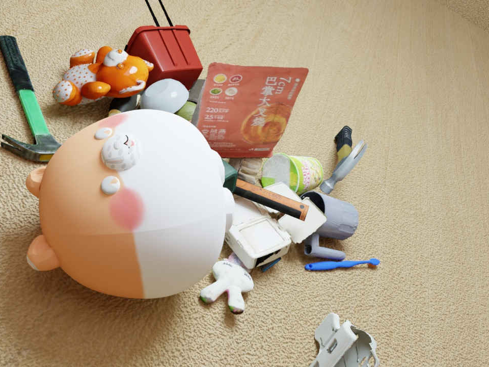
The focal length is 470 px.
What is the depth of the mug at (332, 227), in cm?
91.6
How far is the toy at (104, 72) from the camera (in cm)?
88.9
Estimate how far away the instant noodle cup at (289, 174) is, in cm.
97.7
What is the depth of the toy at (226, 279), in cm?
77.7
